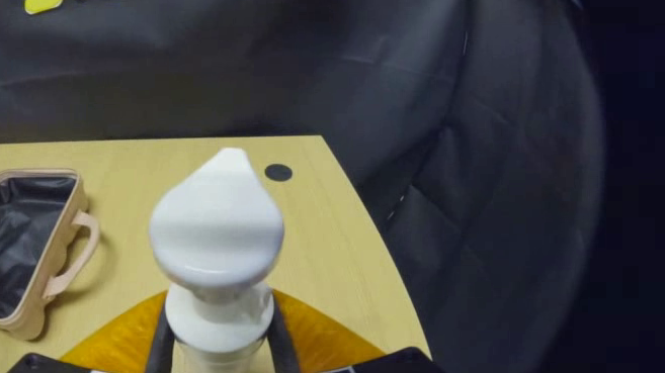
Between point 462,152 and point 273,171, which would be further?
point 462,152

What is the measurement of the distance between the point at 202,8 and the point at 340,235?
1.749ft

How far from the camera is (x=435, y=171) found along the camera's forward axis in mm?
979

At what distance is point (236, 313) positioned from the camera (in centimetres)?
10.2

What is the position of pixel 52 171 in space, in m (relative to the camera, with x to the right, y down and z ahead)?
(-0.452, -0.026, 0.403)

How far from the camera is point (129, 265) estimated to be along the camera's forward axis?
0.381 m

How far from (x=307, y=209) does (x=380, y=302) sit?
0.220 m

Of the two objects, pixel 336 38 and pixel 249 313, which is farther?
pixel 336 38

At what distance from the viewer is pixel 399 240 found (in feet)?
3.716

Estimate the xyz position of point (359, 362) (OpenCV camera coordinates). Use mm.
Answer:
(14, 61, 90)

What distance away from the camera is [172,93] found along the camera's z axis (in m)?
0.617

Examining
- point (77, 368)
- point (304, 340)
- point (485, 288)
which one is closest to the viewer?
point (77, 368)

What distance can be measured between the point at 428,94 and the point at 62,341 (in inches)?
37.04

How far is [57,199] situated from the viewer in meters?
0.409

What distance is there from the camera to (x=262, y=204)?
0.290ft

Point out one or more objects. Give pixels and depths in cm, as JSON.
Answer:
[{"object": "suitcase", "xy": [15, 252], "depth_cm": 30.5}]

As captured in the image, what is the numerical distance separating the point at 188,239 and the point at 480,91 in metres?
0.896

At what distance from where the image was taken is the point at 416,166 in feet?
3.222
